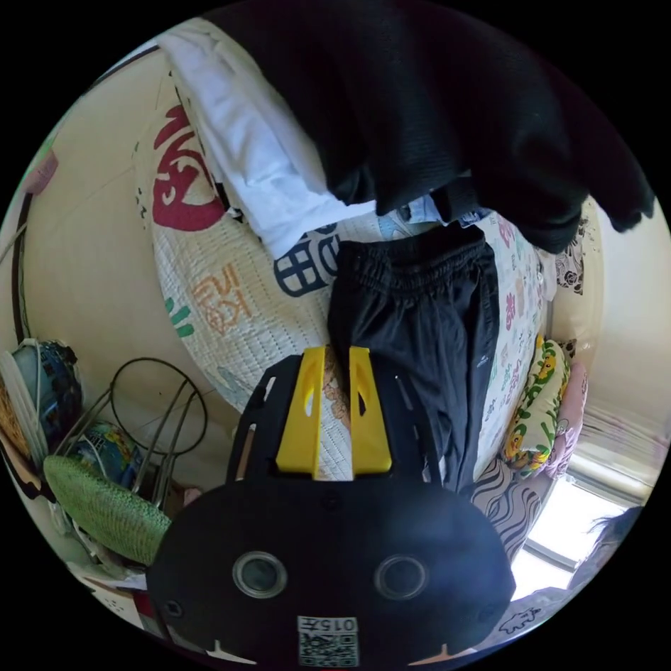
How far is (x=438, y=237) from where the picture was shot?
299 mm

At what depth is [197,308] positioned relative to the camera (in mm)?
205

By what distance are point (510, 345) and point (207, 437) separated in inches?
51.17

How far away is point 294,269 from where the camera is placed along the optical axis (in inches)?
7.87

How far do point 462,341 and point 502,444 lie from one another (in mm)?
1408

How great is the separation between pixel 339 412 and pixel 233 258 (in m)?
0.219

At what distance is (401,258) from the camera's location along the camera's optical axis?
10.57 inches

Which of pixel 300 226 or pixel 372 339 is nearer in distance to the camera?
pixel 300 226

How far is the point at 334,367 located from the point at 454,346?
10.99 inches

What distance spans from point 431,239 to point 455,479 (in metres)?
0.820

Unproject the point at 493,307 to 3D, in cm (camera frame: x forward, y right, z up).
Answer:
(35.7, 34.8, 6.6)

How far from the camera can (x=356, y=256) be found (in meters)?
0.211

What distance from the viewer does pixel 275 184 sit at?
0.100 metres

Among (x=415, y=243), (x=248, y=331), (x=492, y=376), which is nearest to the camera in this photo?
(x=248, y=331)

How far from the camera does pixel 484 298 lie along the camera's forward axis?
34.7cm

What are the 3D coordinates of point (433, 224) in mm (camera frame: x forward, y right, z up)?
(297, 172, 198)

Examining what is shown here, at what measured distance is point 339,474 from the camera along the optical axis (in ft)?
0.893

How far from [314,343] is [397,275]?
0.152 meters

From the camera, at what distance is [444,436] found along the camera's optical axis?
382 mm

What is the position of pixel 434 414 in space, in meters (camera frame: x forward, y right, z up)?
(0.361, 0.205, -0.161)

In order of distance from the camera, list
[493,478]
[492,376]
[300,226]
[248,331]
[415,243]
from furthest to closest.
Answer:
[493,478]
[492,376]
[415,243]
[248,331]
[300,226]

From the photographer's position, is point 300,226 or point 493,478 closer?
point 300,226

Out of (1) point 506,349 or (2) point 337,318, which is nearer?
(2) point 337,318
